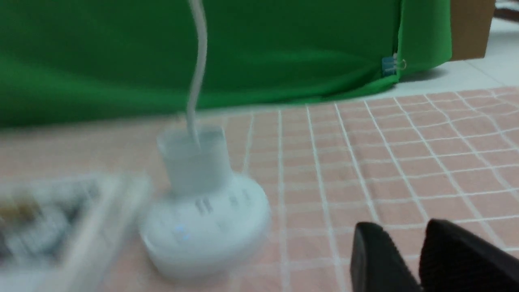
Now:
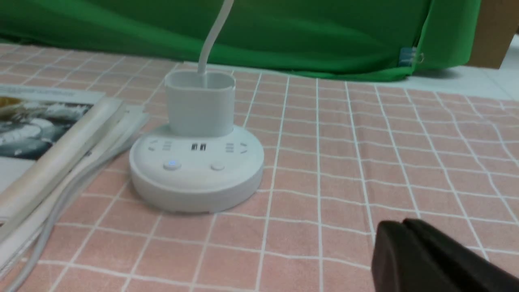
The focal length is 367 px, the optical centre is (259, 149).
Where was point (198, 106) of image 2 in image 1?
[195, 167]
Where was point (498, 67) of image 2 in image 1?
[483, 56]
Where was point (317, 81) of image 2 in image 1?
[307, 108]
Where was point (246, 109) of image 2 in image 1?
[243, 153]
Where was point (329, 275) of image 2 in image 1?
out of view
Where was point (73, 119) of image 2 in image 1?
[83, 205]
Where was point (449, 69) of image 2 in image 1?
[435, 69]
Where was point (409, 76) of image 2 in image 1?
[396, 83]
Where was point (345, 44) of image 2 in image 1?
[326, 67]
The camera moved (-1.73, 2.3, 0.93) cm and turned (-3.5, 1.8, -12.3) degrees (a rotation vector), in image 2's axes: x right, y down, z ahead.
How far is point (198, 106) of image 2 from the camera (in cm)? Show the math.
Match in image 1: (195, 167)
Lens distortion: small
With the camera's turn undone = (195, 167) rotated by (3.5, -1.8, 12.3) degrees = (183, 129)
Shift in y = 129 − 106 = 23 px
Pixels from centre = 129 − 149 = -20 px
Depth = (focal length × move down − pixels from centre × move ahead) / shift = (367 × 2.3 − (-20) × 0.93) / 23 = (844.1 − (-18.6)) / 23 = 862.7 / 23 = 37.5 cm
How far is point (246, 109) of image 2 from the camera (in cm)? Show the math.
Match in image 1: (243, 153)
Lens distortion: small
With the camera's turn undone = (243, 153) rotated by (3.5, -1.8, 12.3) degrees = (233, 126)
Shift in y = 126 − 109 = 17 px
Pixels from centre = 126 − 149 = -23 px
Depth = (focal length × move down − pixels from centre × move ahead) / shift = (367 × 2.3 − (-23) × 0.93) / 17 = (844.1 − (-21.39)) / 17 = 865.49 / 17 = 50.9 cm
